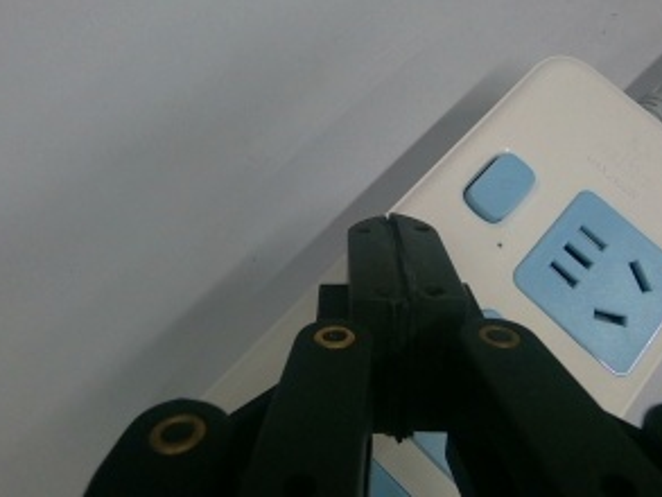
Q1. If the image is given a quarter turn counterclockwise, would the blue switch end up above or below the blue socket?
A1. below

Q2. In which direction, leftward or rightward from the camera, would a sideways sweep of the blue socket bring it into contact with the blue switch?
A2. leftward

Q3. Which one would leave less free room on a small plate if set down on it, the blue switch or the blue socket?
A3. the blue socket

